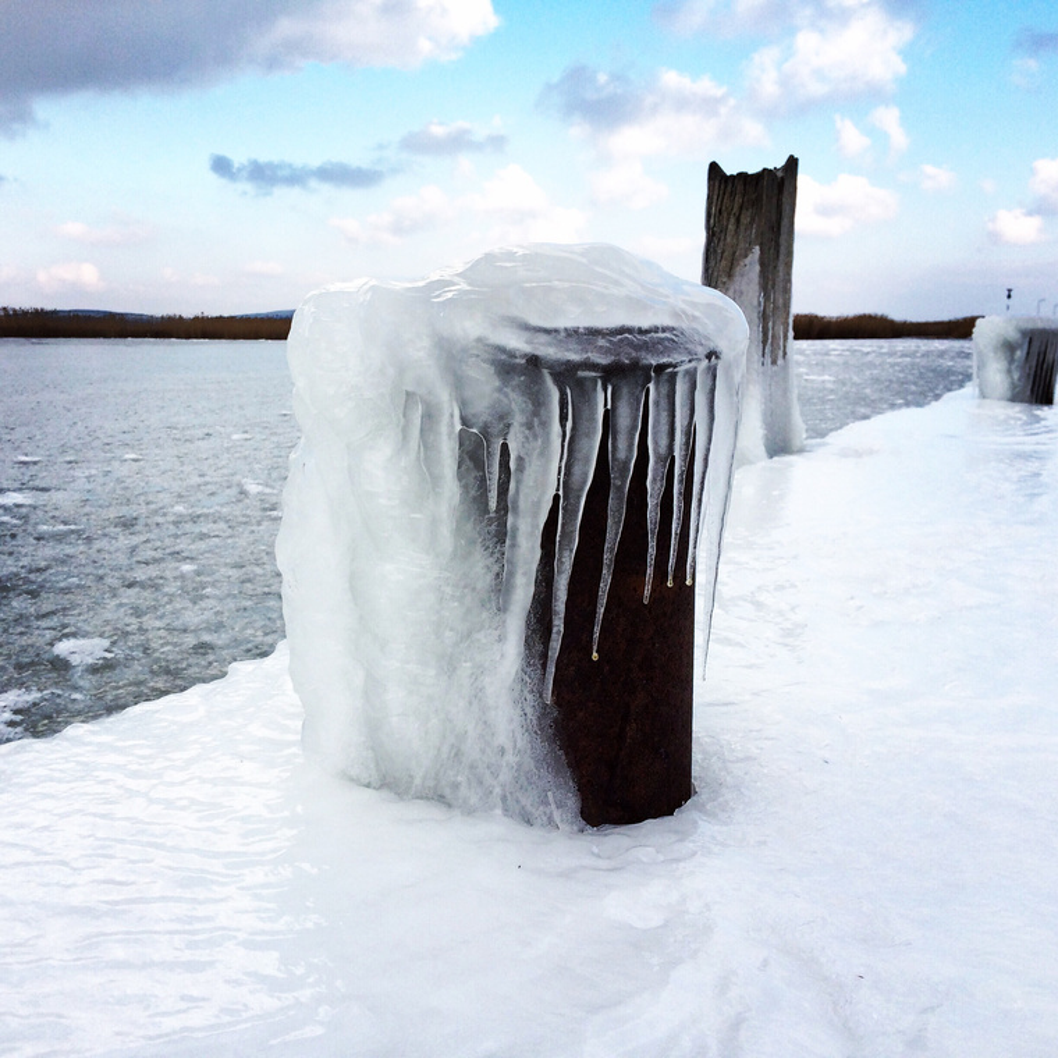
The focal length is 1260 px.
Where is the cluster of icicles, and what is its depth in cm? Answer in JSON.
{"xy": [578, 436], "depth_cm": 122.5}
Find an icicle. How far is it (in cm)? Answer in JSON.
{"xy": [572, 500], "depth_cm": 124.3}
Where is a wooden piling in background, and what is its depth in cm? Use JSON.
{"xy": [758, 286], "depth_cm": 368.4}
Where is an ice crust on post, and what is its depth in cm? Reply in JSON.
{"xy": [482, 496], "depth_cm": 126.9}
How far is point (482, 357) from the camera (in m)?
1.200
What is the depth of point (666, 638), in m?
1.339
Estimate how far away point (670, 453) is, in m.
1.290
